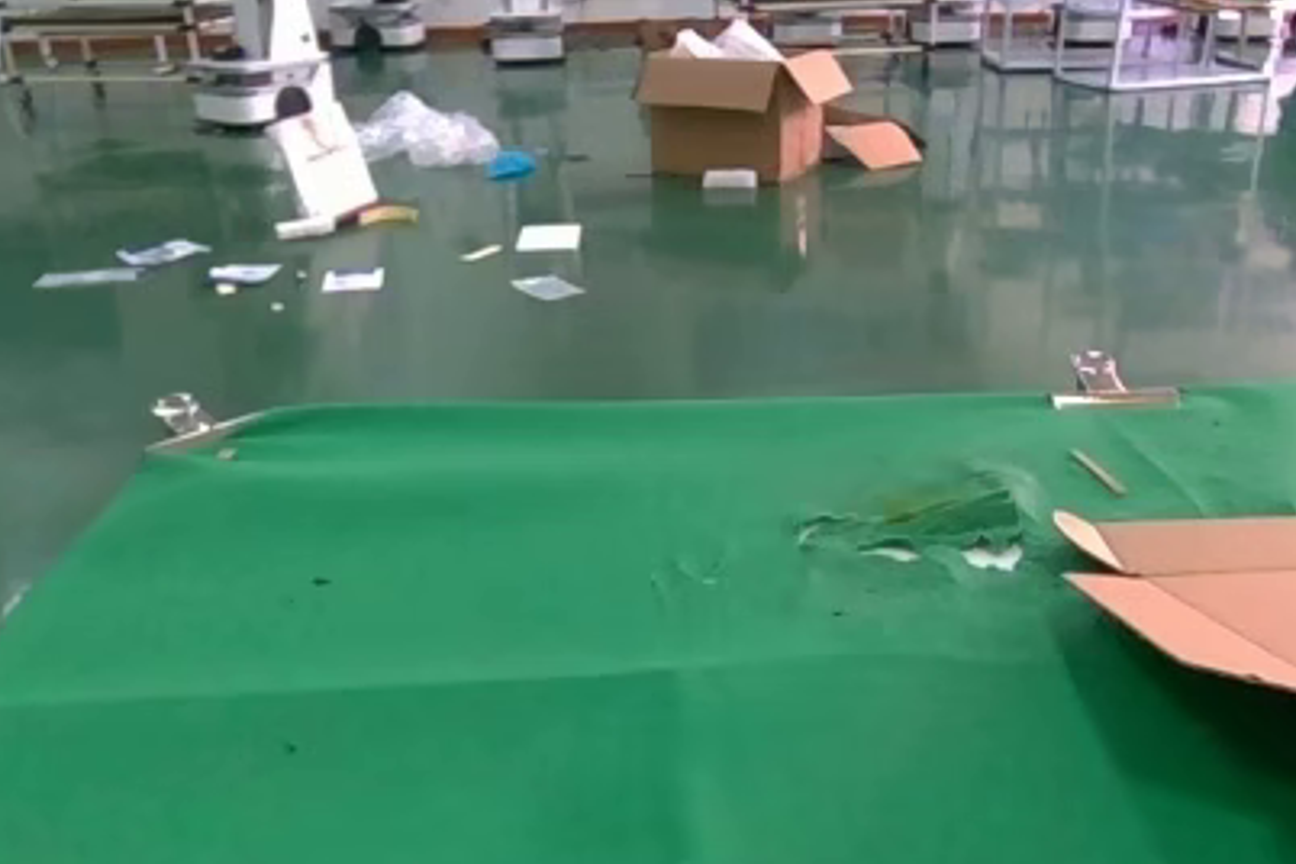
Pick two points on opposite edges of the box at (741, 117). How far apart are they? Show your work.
True span: about 54.1 cm
Opposite edges: (649, 117), (820, 117)
Span in pixels = 820 - 649 = 171 px
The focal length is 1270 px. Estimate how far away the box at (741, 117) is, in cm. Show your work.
Depth = focal length * true span / span in pixels = 1270 * 54.1 / 171 = 401.8 cm
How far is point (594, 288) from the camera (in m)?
3.21
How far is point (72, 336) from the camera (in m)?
2.90
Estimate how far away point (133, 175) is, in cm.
415.6
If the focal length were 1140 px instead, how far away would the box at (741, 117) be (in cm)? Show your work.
Depth = focal length * true span / span in pixels = 1140 * 54.1 / 171 = 360.7 cm
